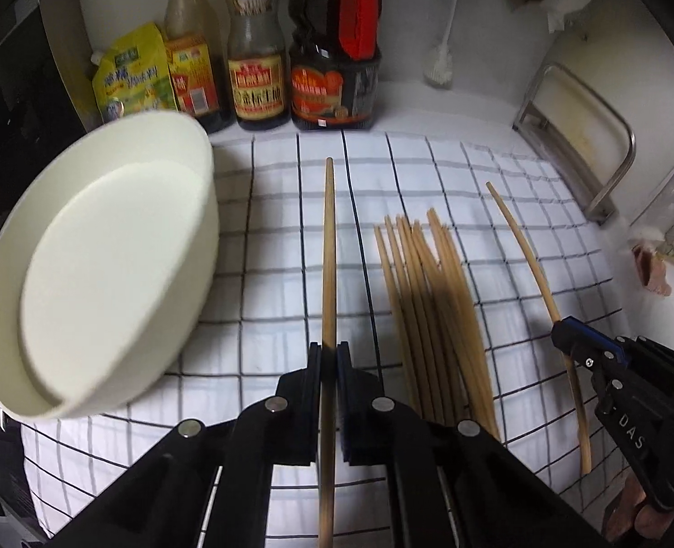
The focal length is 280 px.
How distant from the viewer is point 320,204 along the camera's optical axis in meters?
0.243

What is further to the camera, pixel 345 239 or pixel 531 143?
pixel 531 143

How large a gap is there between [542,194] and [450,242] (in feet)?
0.597

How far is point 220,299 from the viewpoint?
195 mm

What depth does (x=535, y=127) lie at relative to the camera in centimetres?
35.8

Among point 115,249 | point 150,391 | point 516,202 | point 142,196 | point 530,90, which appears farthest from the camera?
point 530,90

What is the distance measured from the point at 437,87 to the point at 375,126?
5.37 inches

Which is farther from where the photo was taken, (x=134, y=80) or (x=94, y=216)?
(x=134, y=80)

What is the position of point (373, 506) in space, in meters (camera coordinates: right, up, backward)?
(0.025, -0.150, -0.132)

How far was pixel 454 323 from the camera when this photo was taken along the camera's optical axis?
196 millimetres

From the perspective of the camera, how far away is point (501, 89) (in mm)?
325

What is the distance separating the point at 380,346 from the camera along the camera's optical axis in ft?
0.616

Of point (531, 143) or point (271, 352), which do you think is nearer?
point (271, 352)

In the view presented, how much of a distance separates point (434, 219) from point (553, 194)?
206mm

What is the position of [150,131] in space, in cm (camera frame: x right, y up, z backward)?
(-18.6, 14.5, -20.6)

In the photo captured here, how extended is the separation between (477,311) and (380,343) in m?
0.088

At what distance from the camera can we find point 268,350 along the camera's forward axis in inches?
7.10

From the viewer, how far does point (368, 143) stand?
267 millimetres

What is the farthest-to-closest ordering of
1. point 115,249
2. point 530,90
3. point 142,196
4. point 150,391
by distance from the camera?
point 530,90, point 142,196, point 115,249, point 150,391

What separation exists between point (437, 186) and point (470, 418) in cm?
21.4

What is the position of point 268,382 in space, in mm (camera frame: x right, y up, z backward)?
(-45, -71, -170)

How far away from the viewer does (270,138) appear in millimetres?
261

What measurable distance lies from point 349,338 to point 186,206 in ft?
0.561
